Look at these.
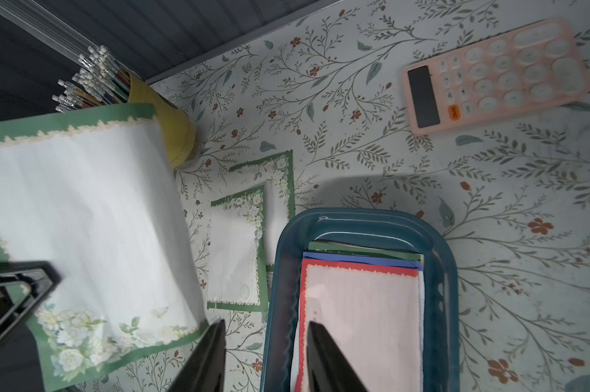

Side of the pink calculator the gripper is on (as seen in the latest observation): left
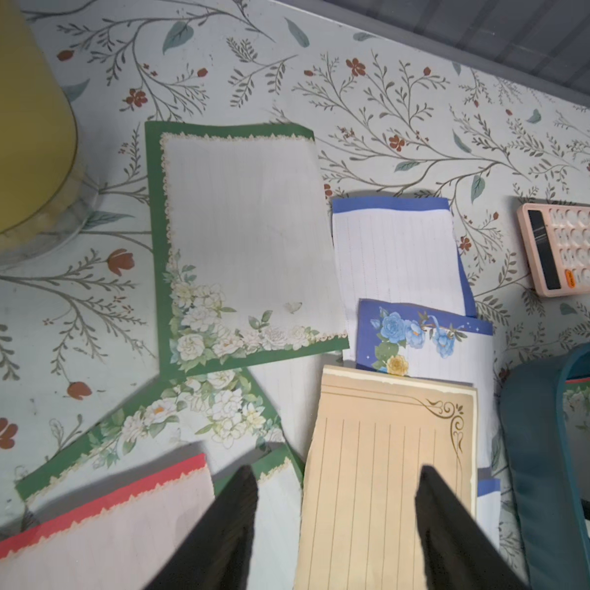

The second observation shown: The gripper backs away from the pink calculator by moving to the left.
